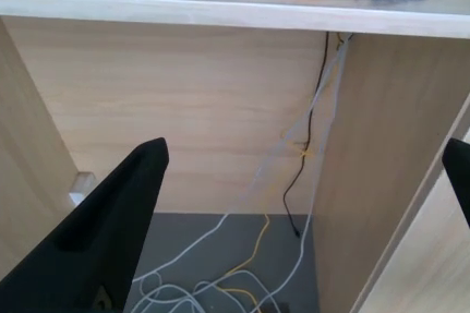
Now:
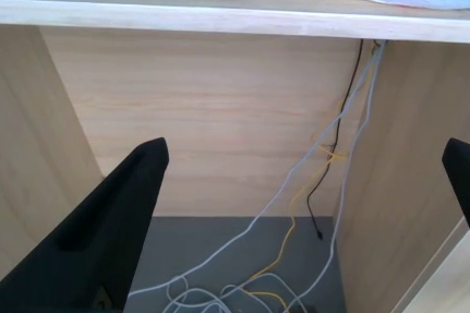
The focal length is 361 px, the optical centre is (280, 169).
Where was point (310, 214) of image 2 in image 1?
[286, 212]
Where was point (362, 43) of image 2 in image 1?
[327, 38]
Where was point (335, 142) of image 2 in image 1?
[308, 139]
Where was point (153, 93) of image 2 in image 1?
[122, 88]
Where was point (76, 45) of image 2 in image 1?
[42, 39]
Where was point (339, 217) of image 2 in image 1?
[310, 215]
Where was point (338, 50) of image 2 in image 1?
[304, 47]
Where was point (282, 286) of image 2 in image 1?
[256, 283]
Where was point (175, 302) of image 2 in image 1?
[147, 298]
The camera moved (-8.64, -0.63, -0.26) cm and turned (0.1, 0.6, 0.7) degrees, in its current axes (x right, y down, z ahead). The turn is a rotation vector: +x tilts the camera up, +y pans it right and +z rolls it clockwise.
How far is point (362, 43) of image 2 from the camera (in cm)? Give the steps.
Match in image 1: (327, 38)
Lens distortion: small
Without the rotation = (327, 38) rotated by (-0.1, -0.6, -0.7) degrees = (322, 38)
Parallax in x = 322 - 362 = -40 px
Pixels from centre = 322 - 280 = 42 px
Depth = (focal length × move right - pixels from centre × move ahead) / parallax = (361 × (-8.64) - 42 × (-0.26)) / (-40) = (-3119.04 - (-10.92)) / (-40) = -3108.12 / (-40) = 77.7 cm
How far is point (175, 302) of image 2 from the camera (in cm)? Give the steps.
Match in image 1: (147, 298)
Lens distortion: small
Without the rotation = (147, 298) rotated by (-0.1, -0.6, -0.7) degrees = (144, 301)
Parallax in x = 144 - 175 = -31 px
Pixels from centre = 144 - 280 = -136 px
Depth = (focal length × move right - pixels from centre × move ahead) / parallax = (361 × (-8.64) - (-136) × (-0.26)) / (-31) = (-3119.04 - 35.36) / (-31) = -3154.4 / (-31) = 101.8 cm
